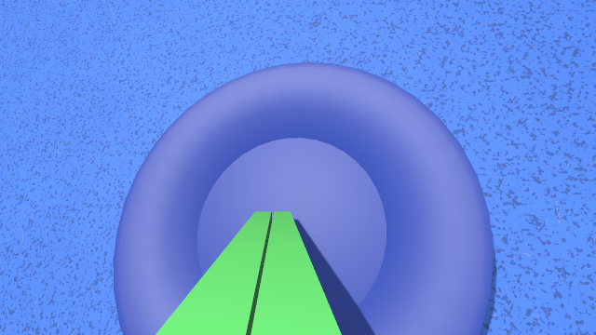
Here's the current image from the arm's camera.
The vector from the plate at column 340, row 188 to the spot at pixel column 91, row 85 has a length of 17 centimeters.
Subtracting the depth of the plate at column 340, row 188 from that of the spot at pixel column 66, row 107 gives 6 centimeters.
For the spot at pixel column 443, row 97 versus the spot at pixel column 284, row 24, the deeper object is the spot at pixel column 284, row 24.
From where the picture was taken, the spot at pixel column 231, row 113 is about 14 centimeters away.
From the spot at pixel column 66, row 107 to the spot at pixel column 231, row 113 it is 12 centimeters.
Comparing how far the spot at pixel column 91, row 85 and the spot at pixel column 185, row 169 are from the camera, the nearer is the spot at pixel column 185, row 169.
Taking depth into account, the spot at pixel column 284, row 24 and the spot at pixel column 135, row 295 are 15 centimeters apart.
